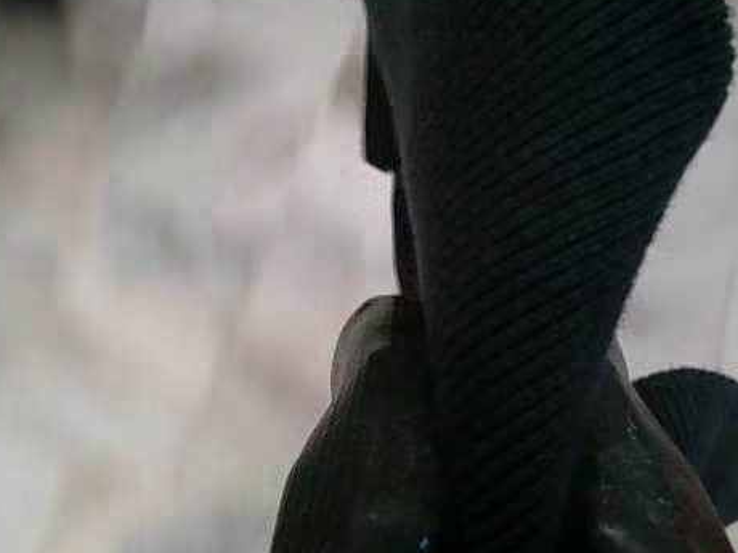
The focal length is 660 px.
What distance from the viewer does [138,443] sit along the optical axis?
2.595ft

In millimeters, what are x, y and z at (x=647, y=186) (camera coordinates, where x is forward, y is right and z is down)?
(53, 23, -8)

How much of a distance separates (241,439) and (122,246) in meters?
0.321

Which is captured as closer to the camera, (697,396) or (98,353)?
(697,396)

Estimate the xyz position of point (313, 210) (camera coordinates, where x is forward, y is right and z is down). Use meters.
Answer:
(0.905, -0.074, -0.090)

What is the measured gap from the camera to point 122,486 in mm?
776

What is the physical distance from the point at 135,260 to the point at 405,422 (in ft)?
2.914

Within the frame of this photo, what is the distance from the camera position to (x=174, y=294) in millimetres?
864

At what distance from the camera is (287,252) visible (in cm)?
87.8

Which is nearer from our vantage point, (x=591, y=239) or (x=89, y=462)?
(x=591, y=239)

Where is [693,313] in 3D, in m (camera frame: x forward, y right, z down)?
(0.797, 0.416, 0.047)

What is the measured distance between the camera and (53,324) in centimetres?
86.0

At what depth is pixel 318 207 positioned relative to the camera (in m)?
0.906

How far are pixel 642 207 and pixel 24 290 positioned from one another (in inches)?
37.58

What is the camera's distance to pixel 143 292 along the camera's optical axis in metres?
0.868

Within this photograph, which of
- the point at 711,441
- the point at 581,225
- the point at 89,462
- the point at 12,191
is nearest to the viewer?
the point at 581,225

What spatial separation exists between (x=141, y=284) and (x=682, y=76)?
88.3 cm

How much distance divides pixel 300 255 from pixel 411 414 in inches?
32.25

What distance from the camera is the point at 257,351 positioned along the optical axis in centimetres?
82.0

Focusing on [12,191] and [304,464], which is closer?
[304,464]

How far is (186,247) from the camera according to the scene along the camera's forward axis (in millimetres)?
894

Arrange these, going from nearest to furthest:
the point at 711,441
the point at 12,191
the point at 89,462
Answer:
the point at 711,441 < the point at 89,462 < the point at 12,191
